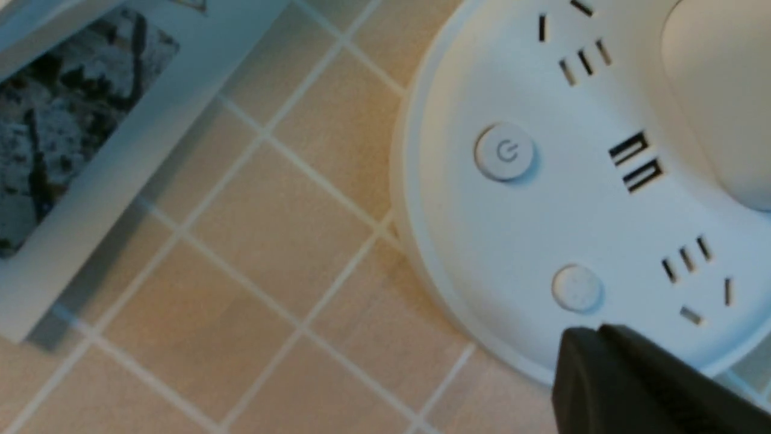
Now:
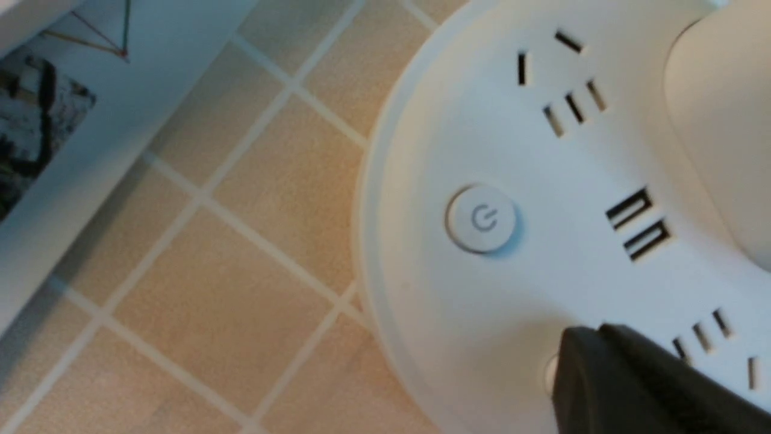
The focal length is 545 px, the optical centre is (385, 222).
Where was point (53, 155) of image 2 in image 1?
[143, 93]
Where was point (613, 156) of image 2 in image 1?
[617, 104]
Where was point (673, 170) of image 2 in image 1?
[667, 117]
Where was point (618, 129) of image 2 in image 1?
[622, 81]
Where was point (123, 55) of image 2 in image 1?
[202, 10]
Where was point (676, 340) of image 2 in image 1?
[664, 260]
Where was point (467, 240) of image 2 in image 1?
[491, 169]
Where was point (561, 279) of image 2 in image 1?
[569, 205]
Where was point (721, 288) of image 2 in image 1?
[704, 218]
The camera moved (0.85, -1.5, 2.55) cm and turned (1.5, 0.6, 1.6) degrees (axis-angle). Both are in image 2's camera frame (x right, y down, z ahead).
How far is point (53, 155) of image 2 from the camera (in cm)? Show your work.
In image 1: (143, 93)
Lens distortion: small
Corrected for the turn = (143, 93) rotated by (-1.5, -0.6, -1.6) degrees = (134, 114)
Disparity in x = 134 - 53 = 81 px
Pixels from centre = 134 - 385 = -251 px
Depth = (focal length × move right - pixels from centre × move ahead) / disparity = (545 × 0.85 - (-251) × 2.55) / 81 = (463.25 - (-640.05)) / 81 = 1103.3 / 81 = 13.6 cm
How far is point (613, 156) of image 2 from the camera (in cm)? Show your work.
In image 1: (617, 104)
Lens distortion: small
Corrected for the turn = (617, 104) rotated by (-1.5, -0.6, -1.6) degrees = (606, 113)
Disparity in y = 113 - 156 = -43 px
Pixels from centre = 113 - 222 = -109 px
Depth = (focal length × move down - pixels from centre × move ahead) / disparity = (545 × (-1.5) - (-109) × 2.55) / (-43) = (-817.5 - (-277.95)) / (-43) = -539.55 / (-43) = 12.5 cm
